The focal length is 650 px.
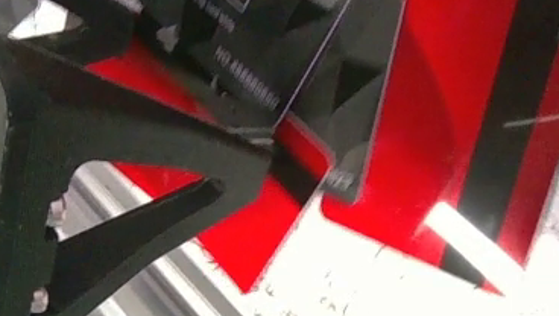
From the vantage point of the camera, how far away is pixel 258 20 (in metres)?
0.182

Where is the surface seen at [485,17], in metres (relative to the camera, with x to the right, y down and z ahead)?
(0.044, -0.030, 0.143)

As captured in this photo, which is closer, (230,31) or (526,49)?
(526,49)

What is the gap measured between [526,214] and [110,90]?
89 millimetres

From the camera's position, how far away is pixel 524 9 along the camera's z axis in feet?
0.449

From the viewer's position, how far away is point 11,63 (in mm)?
99

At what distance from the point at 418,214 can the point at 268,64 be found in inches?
2.31

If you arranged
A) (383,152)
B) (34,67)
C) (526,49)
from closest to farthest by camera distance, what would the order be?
1. (34,67)
2. (526,49)
3. (383,152)

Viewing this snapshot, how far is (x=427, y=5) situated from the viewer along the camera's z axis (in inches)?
5.94

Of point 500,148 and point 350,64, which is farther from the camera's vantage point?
point 350,64

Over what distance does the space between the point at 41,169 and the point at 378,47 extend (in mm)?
88

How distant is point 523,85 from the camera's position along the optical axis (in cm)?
13.8

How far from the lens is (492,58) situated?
0.466 feet

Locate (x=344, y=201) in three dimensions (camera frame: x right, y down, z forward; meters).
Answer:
(0.016, 0.011, 0.169)

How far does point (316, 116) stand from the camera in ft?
0.563

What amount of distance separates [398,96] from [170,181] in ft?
0.282

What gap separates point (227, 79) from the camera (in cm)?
19.1

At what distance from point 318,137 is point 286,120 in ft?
0.036

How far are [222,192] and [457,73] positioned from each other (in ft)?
0.198

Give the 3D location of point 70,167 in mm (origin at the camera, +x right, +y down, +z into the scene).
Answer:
(-35, 2, 109)

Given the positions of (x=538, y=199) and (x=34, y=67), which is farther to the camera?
(x=538, y=199)

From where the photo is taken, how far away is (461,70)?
14.7cm

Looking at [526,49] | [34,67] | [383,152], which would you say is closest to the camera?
[34,67]
